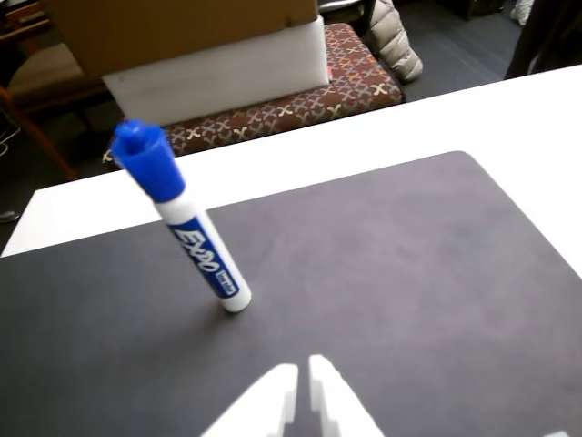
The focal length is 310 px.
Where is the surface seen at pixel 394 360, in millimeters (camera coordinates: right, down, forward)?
(52, 68, 157)

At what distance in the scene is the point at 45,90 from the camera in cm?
129.3

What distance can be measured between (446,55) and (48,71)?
1.926m

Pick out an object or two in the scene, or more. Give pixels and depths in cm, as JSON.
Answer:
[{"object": "cardboard box", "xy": [182, 28], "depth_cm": 50.8}, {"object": "marker", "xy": [185, 232], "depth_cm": 13.1}]

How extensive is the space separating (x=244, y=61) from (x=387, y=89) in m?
0.266

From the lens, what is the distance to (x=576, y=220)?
0.189 meters

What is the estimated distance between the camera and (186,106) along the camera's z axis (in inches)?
24.02

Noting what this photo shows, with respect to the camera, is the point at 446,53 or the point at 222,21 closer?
the point at 222,21

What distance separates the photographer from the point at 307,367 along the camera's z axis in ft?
0.529

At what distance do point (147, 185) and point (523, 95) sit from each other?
12.55 inches

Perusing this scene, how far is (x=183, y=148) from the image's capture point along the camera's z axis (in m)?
0.602

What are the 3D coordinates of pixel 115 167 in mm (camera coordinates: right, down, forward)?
(-341, -108, 620)

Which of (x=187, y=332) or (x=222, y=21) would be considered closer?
(x=187, y=332)

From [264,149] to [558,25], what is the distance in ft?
2.755

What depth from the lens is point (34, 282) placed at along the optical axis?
231mm

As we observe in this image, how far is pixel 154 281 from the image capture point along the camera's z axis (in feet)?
0.698

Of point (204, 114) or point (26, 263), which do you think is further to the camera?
point (204, 114)

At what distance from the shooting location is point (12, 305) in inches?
8.69
